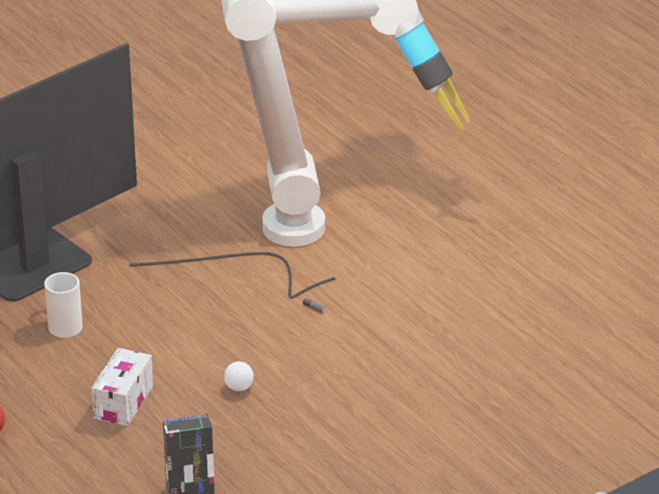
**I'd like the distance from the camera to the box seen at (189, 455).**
about 4.45m

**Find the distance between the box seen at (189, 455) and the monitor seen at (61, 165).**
about 0.84m

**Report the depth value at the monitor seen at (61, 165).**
about 5.02m

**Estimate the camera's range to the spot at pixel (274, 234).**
about 5.14m

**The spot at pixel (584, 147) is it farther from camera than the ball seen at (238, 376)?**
yes

